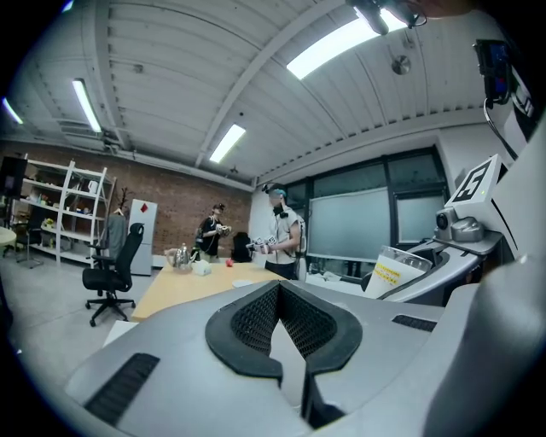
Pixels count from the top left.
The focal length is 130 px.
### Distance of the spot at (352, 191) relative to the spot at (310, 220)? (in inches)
41.5 in

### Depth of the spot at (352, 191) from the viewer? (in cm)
225.0 cm

